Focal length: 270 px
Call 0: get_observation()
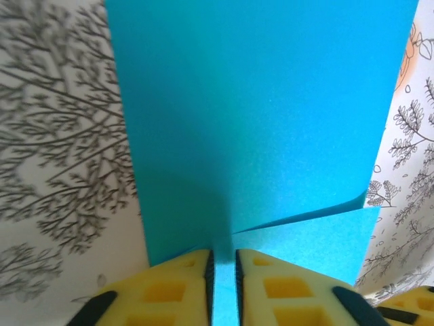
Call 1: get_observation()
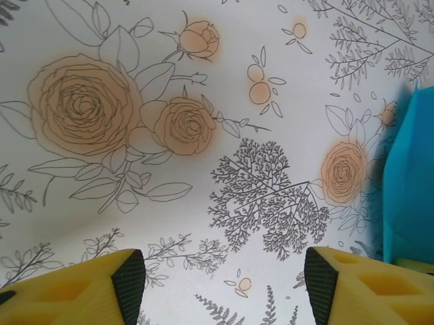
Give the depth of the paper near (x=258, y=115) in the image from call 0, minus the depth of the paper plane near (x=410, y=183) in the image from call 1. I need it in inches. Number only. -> -4.1
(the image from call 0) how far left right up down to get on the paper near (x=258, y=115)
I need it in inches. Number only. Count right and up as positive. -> +0.4, +2.0
